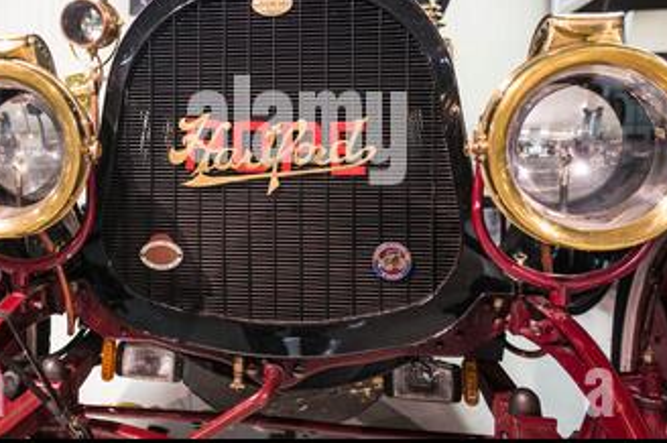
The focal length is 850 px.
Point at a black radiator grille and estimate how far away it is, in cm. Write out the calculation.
Pixel: (306, 212)
Opposite edges: (151, 37), (411, 301)
Span in the image = √((411 - 151)² + (301 - 37)²) = 371 px
Real span ≈ 50.7 cm
Distance = focal length × real span / span in the image = 850 × 50.7 / 371 = 116.2 cm
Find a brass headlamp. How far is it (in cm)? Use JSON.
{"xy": [594, 139], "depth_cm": 107.6}
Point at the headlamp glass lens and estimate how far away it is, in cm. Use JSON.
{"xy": [596, 147], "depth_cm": 108.3}
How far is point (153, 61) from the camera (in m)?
1.176
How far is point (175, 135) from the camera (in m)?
1.171
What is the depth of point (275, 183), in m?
1.152
